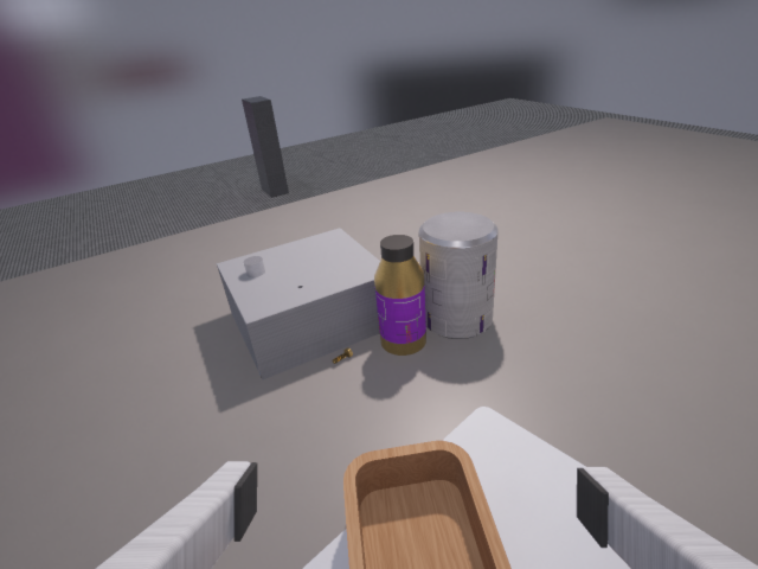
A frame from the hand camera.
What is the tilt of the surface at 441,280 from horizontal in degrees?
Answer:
90°
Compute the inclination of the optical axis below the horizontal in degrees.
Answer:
31°
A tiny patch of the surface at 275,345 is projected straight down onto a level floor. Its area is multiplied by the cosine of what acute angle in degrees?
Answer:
90°
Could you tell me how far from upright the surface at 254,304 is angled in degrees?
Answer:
90°
